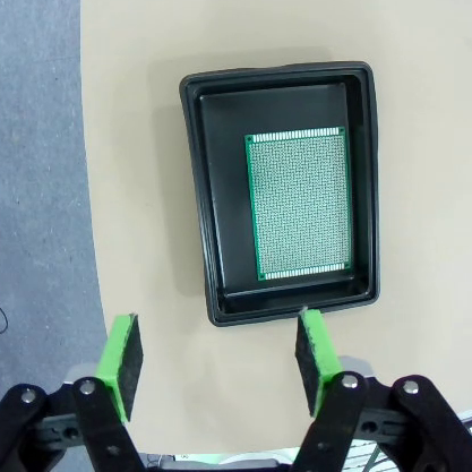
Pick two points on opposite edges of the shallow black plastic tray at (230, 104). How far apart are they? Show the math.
Real size: about 13.3 cm
Edge pixels: (197, 201), (375, 179)
Size in the image = sqrt((375 - 197)^2 + (201 - 179)^2) = 179 px
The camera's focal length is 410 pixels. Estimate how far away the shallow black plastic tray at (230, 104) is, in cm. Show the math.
Distance from the camera = focal length * real size / size in the image = 410 * 13.3 / 179 = 30.5 cm
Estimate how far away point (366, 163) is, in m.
0.29
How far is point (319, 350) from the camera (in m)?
0.12
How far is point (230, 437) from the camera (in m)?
0.38
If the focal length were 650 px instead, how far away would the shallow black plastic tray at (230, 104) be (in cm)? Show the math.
Distance from the camera = focal length * real size / size in the image = 650 * 13.3 / 179 = 48.3 cm
